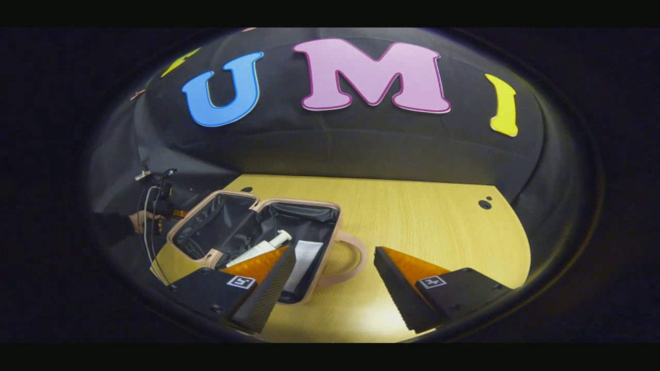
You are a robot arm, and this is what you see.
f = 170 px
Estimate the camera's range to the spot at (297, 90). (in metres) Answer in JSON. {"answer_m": 0.325}
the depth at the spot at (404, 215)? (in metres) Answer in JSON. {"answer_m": 0.399}
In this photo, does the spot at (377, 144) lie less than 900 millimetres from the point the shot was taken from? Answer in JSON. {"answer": true}
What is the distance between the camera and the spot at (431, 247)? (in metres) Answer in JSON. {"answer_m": 0.303}
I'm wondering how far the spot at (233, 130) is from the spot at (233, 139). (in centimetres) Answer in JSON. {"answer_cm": 4.5}
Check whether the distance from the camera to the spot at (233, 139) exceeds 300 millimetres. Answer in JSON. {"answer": true}
